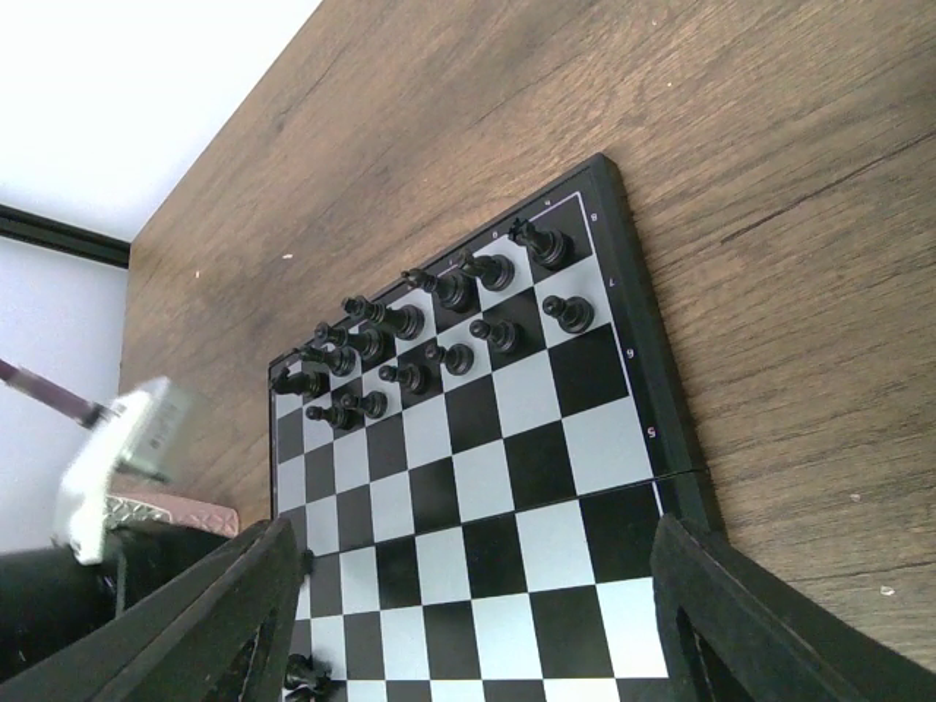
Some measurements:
The gripper's remaining advance to be level with the board at [478, 519] is 0.129m.
Straight-line range from the fingertips to the black pawn at [574, 313]: 0.154m.
Seen from the wrist camera, the board at [478, 519] is offset from the fingertips by 0.003m right.
